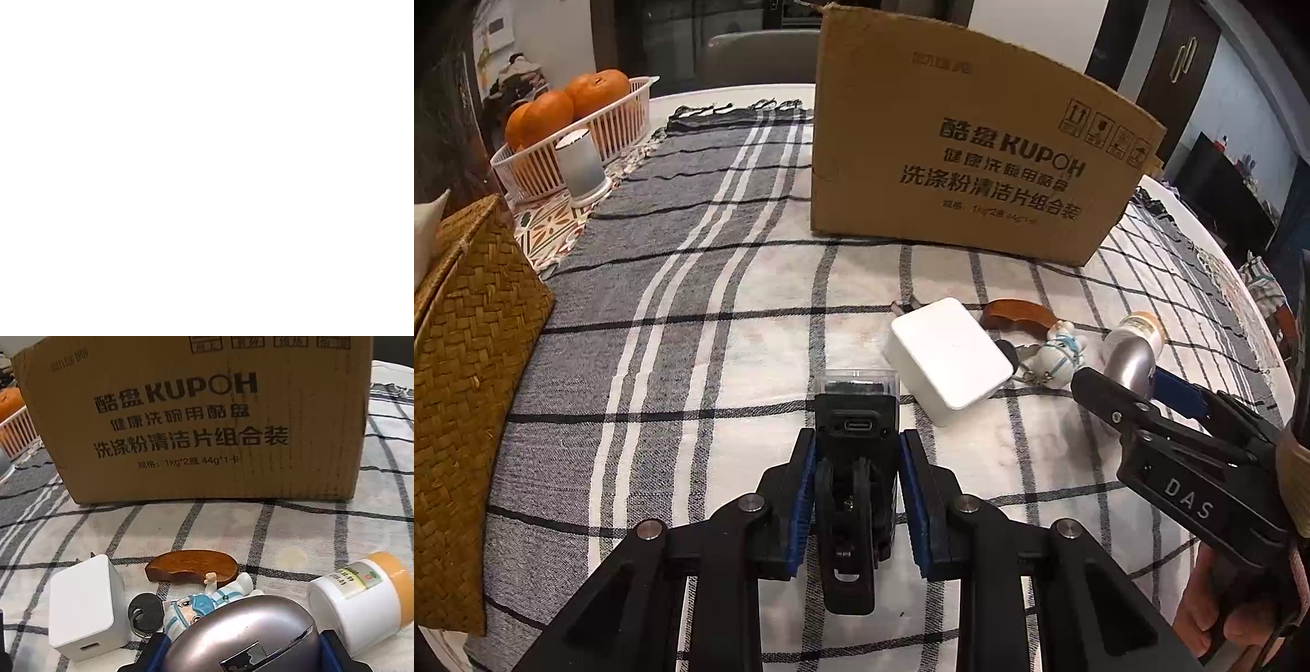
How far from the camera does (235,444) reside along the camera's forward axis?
17.8 centimetres

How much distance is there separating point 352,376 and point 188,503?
0.477 feet

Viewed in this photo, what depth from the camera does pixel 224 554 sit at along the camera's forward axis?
0.543ft

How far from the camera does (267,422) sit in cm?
16.2

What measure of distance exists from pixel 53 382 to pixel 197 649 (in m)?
0.184

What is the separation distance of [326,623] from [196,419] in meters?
0.132

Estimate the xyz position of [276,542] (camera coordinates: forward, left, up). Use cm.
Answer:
(17.7, -4.3, -2.4)

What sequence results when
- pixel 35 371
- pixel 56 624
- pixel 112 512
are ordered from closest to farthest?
pixel 56 624
pixel 35 371
pixel 112 512

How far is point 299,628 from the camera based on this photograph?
0.090m

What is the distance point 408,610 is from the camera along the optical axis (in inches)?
3.77

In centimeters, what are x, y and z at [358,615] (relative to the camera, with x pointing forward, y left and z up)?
(9.5, -5.8, -4.1)

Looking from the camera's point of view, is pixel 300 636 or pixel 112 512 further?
pixel 112 512

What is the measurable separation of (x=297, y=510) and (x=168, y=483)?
0.307ft

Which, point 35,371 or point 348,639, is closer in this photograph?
point 348,639

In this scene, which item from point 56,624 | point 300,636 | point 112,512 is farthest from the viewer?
point 112,512

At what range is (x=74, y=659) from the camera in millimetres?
137

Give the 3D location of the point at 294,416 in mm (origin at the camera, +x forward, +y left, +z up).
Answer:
(155, -48, 51)

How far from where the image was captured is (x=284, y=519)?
0.191 meters

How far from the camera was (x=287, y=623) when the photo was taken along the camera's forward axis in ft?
0.294

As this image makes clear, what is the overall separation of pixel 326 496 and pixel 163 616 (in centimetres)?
13.2

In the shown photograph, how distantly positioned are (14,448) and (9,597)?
0.350 m

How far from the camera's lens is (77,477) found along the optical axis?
0.736 feet

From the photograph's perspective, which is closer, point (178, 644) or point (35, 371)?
point (178, 644)
